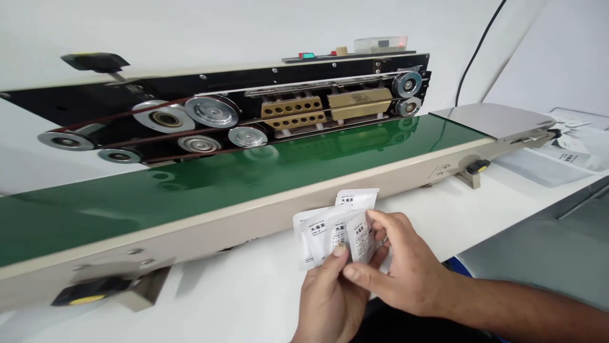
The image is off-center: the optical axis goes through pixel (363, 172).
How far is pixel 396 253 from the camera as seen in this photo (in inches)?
6.46

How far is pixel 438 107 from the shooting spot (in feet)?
1.924

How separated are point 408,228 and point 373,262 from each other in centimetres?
8.9

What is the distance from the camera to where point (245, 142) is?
23.6 centimetres

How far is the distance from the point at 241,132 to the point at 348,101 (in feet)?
0.590

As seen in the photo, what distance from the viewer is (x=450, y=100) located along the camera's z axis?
0.581m

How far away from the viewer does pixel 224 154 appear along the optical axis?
0.248 metres

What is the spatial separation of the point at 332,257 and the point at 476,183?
0.970 ft

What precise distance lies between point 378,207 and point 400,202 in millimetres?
47

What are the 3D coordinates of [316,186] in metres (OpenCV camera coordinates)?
(-0.052, 0.021, 0.169)

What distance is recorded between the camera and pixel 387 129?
0.333m

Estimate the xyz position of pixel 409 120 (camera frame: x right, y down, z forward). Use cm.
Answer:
(10.0, -14.7, 33.0)

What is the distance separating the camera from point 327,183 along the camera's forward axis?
171 mm

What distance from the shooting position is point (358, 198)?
201 mm

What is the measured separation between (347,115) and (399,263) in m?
0.292

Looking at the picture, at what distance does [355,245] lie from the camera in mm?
176

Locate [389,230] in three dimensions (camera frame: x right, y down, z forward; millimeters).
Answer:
(31, 90, 177)

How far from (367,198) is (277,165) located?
20.7 centimetres
